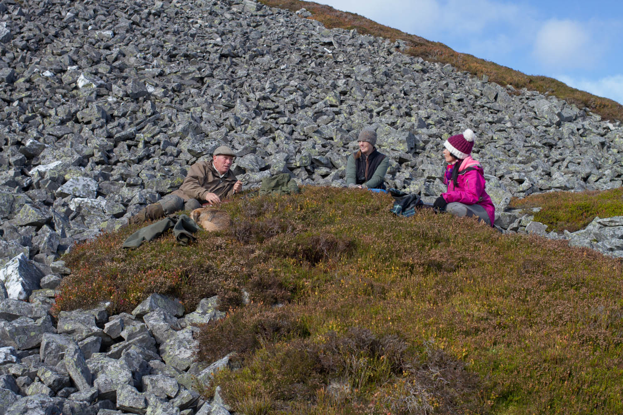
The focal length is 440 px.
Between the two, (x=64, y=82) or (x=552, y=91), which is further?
(x=552, y=91)

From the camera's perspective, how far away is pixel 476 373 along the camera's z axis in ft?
15.1

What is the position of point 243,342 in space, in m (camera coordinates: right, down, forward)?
(-0.85, 1.69, 5.51)

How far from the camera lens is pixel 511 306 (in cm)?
591

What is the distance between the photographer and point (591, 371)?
459 centimetres

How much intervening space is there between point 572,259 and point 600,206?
6.71 meters

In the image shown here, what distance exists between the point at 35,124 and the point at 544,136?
2274 cm

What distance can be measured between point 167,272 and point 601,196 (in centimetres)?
1365

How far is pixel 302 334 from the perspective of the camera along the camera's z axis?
569 cm

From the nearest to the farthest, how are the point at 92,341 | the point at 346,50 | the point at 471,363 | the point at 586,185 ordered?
1. the point at 471,363
2. the point at 92,341
3. the point at 586,185
4. the point at 346,50

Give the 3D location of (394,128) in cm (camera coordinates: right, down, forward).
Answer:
(354, -337, 1877)

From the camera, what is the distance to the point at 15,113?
15.9 m

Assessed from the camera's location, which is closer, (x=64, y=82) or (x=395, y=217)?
(x=395, y=217)

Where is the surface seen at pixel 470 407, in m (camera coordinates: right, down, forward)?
(1.55, 1.95, 4.28)

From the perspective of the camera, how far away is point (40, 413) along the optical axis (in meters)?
4.04

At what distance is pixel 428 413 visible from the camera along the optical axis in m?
4.22

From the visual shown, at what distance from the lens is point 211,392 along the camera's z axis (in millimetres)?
4789

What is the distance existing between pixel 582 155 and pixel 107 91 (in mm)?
21760

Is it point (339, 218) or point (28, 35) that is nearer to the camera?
point (339, 218)

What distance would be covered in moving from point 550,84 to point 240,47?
23030 millimetres

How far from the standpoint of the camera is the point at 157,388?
4910 mm

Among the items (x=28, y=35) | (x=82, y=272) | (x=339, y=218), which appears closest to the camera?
(x=82, y=272)

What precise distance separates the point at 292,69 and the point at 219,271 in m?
19.2
